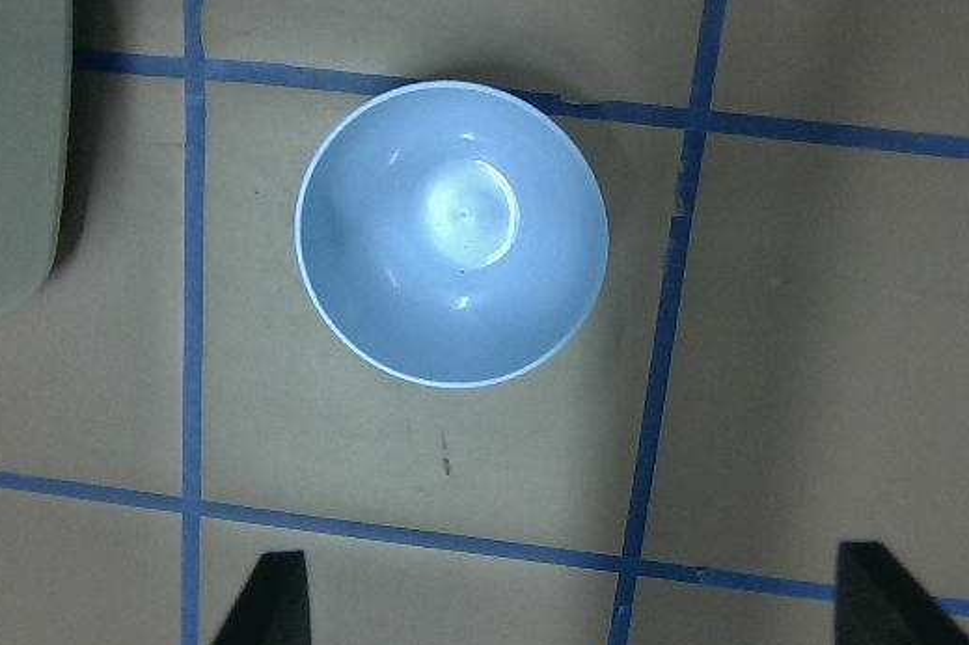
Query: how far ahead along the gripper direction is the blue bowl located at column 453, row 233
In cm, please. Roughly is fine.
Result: 27
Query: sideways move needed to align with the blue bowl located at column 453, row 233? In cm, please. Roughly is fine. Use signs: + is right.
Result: -4
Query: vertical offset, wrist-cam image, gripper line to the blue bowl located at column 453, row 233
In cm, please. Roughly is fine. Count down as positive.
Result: -4
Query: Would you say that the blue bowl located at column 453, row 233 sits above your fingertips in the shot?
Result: yes
